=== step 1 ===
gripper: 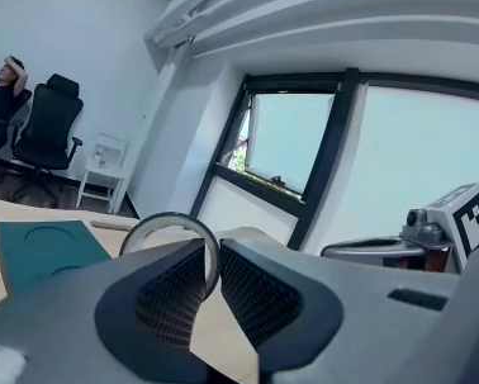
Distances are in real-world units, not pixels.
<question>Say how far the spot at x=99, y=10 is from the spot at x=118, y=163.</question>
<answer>185 cm</answer>
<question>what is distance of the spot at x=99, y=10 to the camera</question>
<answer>115 cm</answer>
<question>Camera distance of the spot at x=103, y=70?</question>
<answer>153 cm</answer>
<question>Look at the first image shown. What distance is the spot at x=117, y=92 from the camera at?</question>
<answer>176 cm</answer>
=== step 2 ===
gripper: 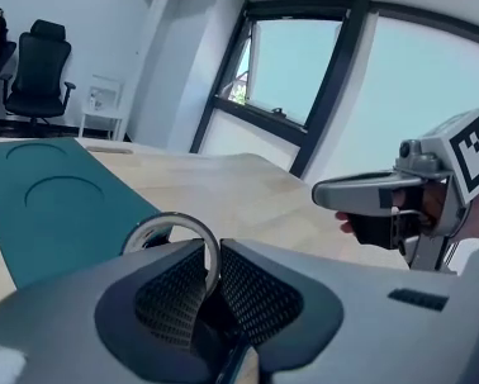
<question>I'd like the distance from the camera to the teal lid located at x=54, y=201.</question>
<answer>14 cm</answer>
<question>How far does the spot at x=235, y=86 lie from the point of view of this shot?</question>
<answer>156 cm</answer>
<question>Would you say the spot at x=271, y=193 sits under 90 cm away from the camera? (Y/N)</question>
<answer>Y</answer>
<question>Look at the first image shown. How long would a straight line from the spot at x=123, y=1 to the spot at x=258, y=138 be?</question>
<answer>230 cm</answer>
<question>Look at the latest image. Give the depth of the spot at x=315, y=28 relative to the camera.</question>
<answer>102 cm</answer>
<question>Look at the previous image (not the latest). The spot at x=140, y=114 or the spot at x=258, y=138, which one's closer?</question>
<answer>the spot at x=258, y=138</answer>
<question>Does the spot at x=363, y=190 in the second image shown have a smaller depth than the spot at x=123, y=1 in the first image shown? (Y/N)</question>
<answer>Y</answer>
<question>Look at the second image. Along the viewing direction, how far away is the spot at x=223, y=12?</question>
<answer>106 cm</answer>
